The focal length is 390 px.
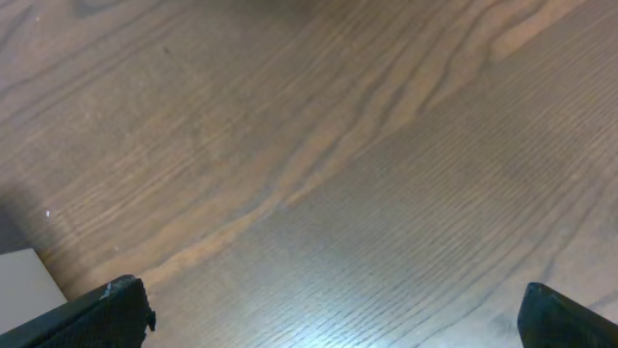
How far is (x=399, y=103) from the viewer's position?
13.20 inches

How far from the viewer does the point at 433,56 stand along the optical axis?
1.092ft

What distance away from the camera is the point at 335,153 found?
1.115 feet

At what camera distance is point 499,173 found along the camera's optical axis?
0.33 metres

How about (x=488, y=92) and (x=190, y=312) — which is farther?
(x=190, y=312)

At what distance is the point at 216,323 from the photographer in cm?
34.8

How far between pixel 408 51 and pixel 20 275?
14.90 inches

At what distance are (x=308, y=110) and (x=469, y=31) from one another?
0.516ft

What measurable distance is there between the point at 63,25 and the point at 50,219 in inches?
7.05

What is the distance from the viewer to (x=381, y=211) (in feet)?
1.10

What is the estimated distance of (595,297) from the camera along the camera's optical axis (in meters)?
0.32

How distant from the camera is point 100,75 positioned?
14.18 inches

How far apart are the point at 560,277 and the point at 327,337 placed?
0.21 meters

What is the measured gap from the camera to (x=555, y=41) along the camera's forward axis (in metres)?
0.32

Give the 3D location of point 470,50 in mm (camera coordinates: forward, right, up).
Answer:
(330, 142, 108)

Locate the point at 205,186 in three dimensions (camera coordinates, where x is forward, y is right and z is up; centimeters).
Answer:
(35.0, -9.1, -1.1)

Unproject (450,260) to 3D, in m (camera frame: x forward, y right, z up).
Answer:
(0.330, 0.123, -0.075)

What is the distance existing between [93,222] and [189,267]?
0.10m

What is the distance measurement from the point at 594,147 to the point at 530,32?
0.11m
